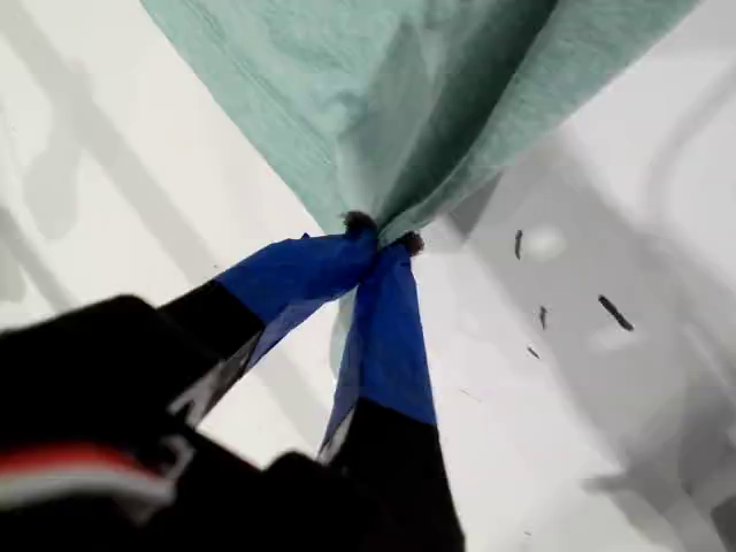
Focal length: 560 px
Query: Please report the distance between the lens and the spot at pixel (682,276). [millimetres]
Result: ~169 millimetres
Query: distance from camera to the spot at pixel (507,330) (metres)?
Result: ~0.209 metres
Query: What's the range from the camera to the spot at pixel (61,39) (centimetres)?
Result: ~27.3 centimetres
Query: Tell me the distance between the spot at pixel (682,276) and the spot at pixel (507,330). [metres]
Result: ~0.061 metres
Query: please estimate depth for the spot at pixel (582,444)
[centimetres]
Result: ~21.6 centimetres
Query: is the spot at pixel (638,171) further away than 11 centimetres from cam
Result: yes
